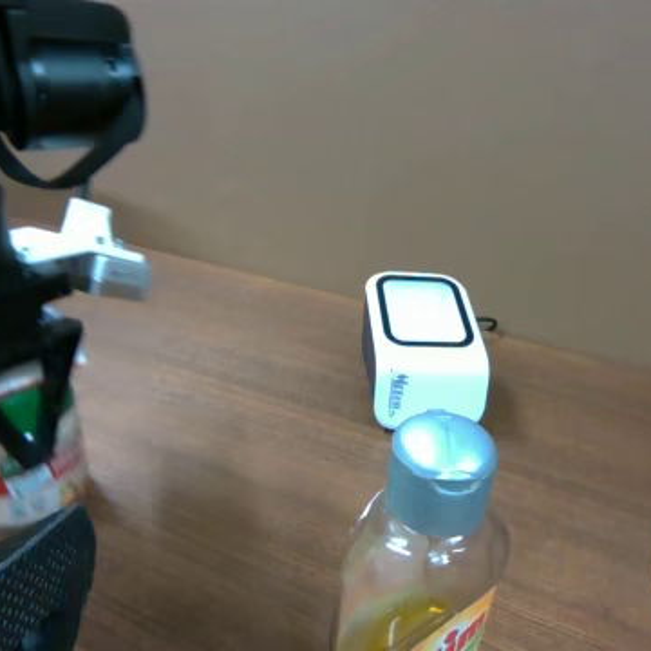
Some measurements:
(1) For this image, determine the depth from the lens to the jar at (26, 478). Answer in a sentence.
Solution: Measured from the camera, the jar at (26, 478) is 31.6 cm away.
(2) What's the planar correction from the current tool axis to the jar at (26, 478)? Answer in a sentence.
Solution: In the gripper's frame, pointing the fingers straight at the jar at (26, 478) calls for a shift of 19.2 cm to the left and 13.6 cm down.
